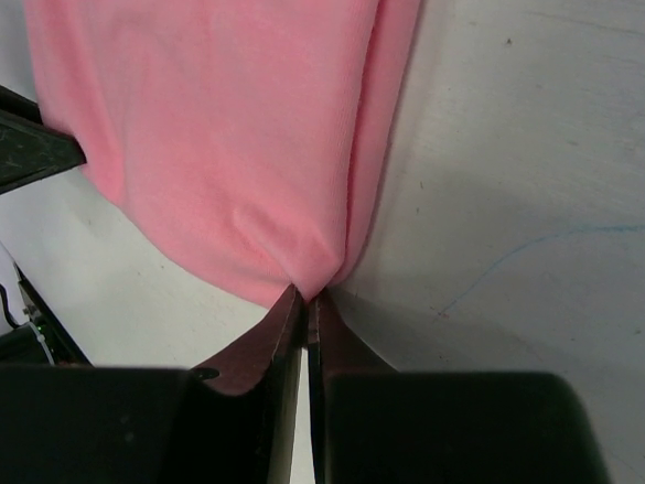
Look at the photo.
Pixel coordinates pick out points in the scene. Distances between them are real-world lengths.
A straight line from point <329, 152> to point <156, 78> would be 8.5 centimeters long.
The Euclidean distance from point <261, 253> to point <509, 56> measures 9.5 centimeters.
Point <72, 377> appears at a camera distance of 3.4 centimeters.
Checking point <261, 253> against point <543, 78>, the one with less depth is point <543, 78>.
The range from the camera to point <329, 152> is 11.2 centimeters.
